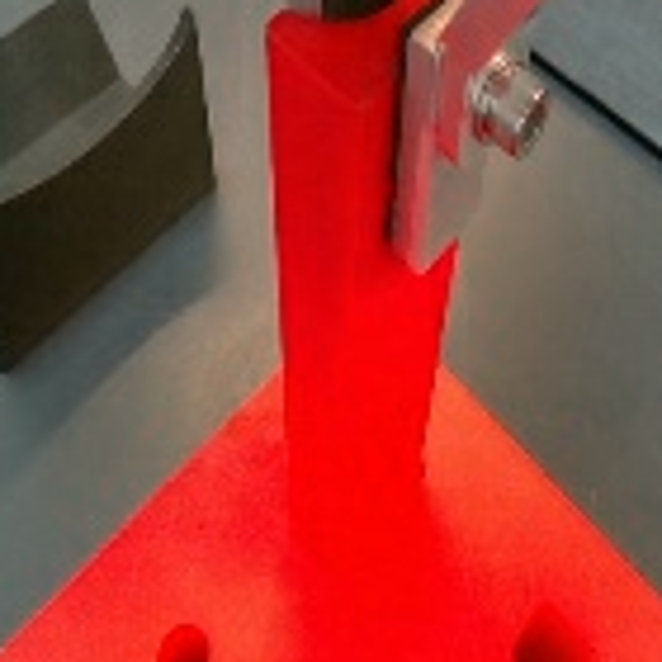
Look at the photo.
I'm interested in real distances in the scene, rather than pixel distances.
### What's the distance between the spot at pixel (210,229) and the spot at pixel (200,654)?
0.170m

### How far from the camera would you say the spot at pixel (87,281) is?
0.328m

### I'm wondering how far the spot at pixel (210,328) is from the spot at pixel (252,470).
0.098m

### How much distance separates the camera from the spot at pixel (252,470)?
0.240m

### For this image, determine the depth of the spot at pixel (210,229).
0.353m

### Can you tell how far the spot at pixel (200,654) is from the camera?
0.224m

